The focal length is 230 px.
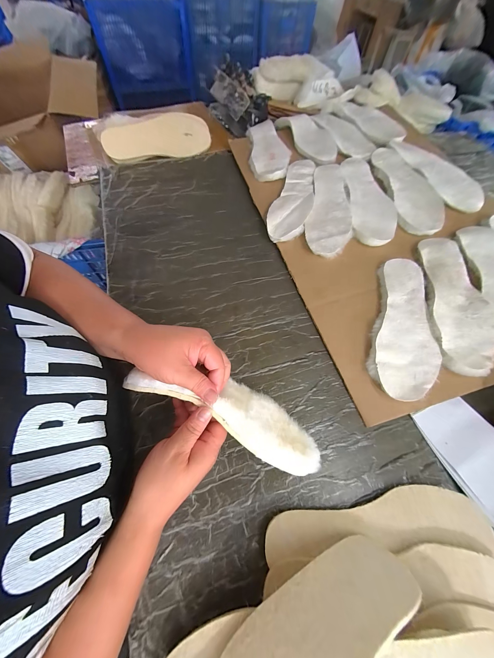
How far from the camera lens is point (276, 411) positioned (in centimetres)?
31.2

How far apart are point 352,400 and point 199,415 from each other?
0.810ft

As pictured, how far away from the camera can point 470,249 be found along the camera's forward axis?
1.444 feet

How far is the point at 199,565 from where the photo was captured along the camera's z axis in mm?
255

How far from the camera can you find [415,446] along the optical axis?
1.092ft

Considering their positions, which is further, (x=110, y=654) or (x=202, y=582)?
(x=202, y=582)

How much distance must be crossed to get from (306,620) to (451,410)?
0.326m

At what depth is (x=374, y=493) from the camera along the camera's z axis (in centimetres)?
29.9

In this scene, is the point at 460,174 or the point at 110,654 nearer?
the point at 110,654

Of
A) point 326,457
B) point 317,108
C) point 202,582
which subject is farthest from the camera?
point 317,108

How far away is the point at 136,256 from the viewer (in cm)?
45.8

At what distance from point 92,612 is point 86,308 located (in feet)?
0.867

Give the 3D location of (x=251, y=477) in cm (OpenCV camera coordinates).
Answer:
(0.6, 19.7, 30.0)

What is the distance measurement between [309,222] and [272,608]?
22.25 inches

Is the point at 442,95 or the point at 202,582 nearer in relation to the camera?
the point at 202,582

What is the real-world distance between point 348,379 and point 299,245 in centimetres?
28.7

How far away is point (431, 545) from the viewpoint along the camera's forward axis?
258 mm

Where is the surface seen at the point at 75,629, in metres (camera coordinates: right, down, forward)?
(-0.129, 0.225, 0.170)

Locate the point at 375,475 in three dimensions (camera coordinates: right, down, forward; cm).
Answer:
(17.6, 20.1, 31.1)

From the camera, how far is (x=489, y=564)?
0.806ft

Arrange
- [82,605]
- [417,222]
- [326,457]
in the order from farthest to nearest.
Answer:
[417,222] → [326,457] → [82,605]

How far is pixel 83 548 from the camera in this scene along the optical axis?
169 millimetres

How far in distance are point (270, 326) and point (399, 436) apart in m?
0.258
